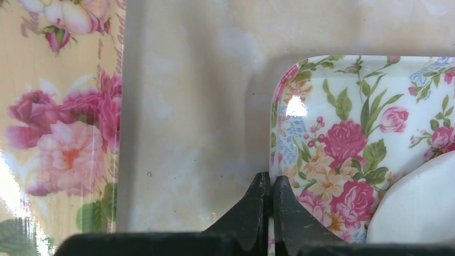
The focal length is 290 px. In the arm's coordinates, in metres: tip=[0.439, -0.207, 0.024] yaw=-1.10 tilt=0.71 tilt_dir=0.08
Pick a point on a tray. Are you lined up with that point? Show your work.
Tray: at (50, 74)
Where the gripper would land, going straight down: (268, 180)
Gap right in the image ≈ -0.088 m
Gap up in the image ≈ 0.054 m
Image right, in the arm's axes = (cos(yaw), sin(yaw)) = (cos(-1.10), sin(-1.10)) = (0.454, -0.891)
Image up, in the arm's axes = (-sin(yaw), cos(yaw)) = (0.891, 0.454)
Move = gap right * image right + gap up * image up = -0.088 * (0.454, -0.891) + 0.054 * (0.891, 0.454) = (0.008, 0.103) m
Target = tip + move = (0.439, -0.207) + (0.008, 0.103) = (0.447, -0.104) m
Length of the move = sqrt(0.008^2 + 0.103^2) = 0.103 m
Lined up (within 0.02 m)? 0.103 >= 0.02, so no
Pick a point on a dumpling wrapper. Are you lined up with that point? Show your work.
Dumpling wrapper: at (431, 209)
Where the gripper would land, going straight down: (268, 180)
Gap right in the image ≈ 0.112 m
Gap up in the image ≈ -0.032 m
Image right, in the arm's axes = (cos(yaw), sin(yaw)) = (cos(-1.10), sin(-1.10)) = (0.454, -0.891)
Image up, in the arm's axes = (-sin(yaw), cos(yaw)) = (0.891, 0.454)
Move = gap right * image right + gap up * image up = 0.112 * (0.454, -0.891) + (-0.032) * (0.891, 0.454) = (0.022, -0.114) m
Target = tip + move = (0.439, -0.207) + (0.022, -0.114) = (0.461, -0.321) m
Length of the move = sqrt(0.022^2 + (-0.114)^2) = 0.116 m
Lined up (within 0.02 m)? 0.116 >= 0.02, so no
